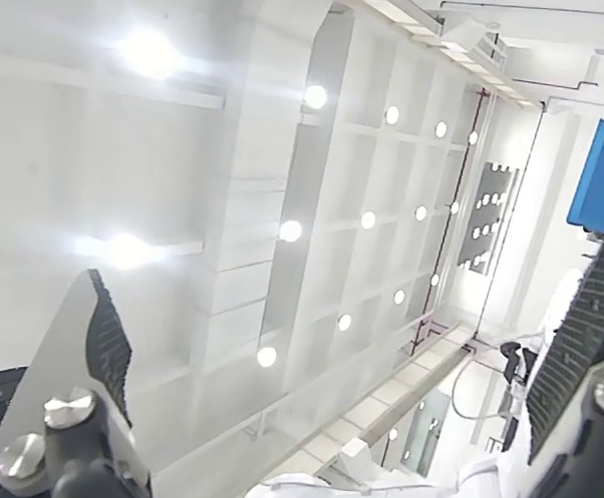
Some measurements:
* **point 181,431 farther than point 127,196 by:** 94 cm
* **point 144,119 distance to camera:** 400 cm
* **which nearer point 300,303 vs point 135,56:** point 135,56
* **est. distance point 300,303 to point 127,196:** 230 cm
